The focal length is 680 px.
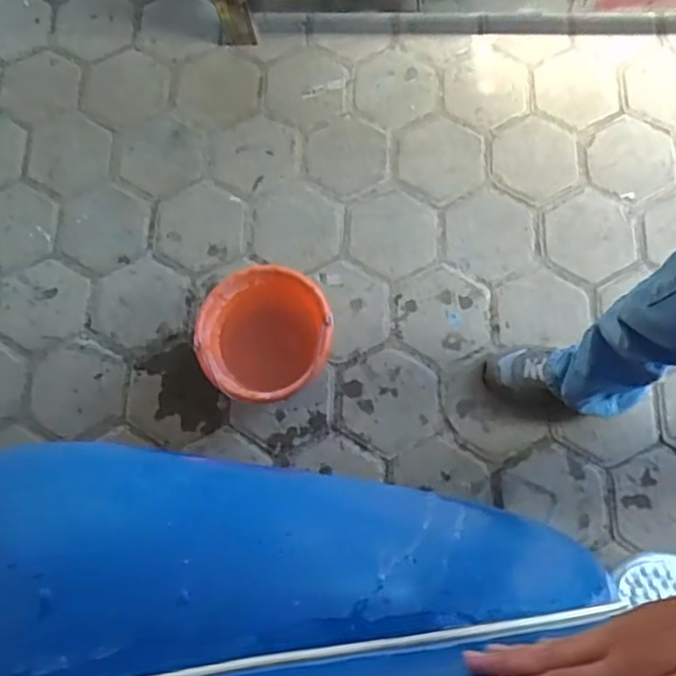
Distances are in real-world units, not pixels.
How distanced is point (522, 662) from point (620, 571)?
0.63 metres

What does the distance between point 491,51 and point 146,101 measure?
0.78 m

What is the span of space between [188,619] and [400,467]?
0.82 metres

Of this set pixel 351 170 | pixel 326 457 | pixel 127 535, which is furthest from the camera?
pixel 351 170

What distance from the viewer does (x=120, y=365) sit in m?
1.36

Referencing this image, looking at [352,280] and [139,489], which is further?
[352,280]

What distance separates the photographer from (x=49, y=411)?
4.373 ft

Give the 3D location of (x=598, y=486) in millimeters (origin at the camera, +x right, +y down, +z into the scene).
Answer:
(476, 269, 1270)

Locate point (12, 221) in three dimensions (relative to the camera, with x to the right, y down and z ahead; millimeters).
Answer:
(-683, -246, 1439)

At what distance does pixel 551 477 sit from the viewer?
128.9 cm

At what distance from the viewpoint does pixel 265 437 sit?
1.32 m

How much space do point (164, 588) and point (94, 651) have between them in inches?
2.32

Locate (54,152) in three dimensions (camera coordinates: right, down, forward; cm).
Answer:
(-62.0, -40.7, 148.3)

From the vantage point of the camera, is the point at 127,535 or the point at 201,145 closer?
the point at 127,535

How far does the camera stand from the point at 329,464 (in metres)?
1.30

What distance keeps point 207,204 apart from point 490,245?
1.981 ft

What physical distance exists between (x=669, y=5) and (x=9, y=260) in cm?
144.6

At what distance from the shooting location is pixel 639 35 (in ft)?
4.75

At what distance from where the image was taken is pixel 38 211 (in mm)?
1445

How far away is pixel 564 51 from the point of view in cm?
147.8

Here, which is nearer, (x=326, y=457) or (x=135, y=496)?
(x=135, y=496)

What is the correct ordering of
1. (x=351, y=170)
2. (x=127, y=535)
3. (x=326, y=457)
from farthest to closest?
(x=351, y=170) > (x=326, y=457) > (x=127, y=535)

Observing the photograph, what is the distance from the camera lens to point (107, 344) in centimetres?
137.6
